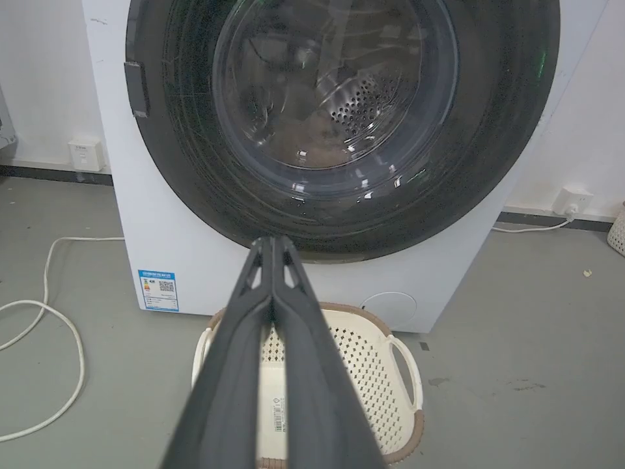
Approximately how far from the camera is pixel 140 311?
2.161 feet

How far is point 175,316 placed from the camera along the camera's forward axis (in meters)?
0.67

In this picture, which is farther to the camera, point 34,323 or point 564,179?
point 564,179

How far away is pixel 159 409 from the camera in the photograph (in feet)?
1.69

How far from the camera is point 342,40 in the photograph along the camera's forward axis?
0.41 m

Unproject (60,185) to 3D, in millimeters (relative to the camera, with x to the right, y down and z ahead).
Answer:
(-885, -170, 1015)

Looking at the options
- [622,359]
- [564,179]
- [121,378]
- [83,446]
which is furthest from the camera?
[564,179]

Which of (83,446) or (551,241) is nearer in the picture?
(83,446)

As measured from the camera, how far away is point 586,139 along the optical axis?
107.5cm

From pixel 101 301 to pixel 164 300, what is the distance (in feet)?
0.59

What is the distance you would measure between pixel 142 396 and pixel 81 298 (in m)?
0.29

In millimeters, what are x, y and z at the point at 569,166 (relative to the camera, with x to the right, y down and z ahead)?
(866, -230, 1129)

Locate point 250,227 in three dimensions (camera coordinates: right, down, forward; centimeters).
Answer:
(-9.5, -1.0, 48.3)

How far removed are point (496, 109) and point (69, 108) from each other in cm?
113.4

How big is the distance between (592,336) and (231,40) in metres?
1.03

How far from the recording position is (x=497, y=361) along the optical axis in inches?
28.41

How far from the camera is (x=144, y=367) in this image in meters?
0.57

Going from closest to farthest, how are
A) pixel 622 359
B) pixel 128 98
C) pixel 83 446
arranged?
pixel 128 98 → pixel 83 446 → pixel 622 359

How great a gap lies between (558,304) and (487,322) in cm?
25.2

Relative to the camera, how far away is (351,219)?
1.595ft

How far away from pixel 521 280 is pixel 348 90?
0.82 m

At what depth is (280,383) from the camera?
22.59 inches
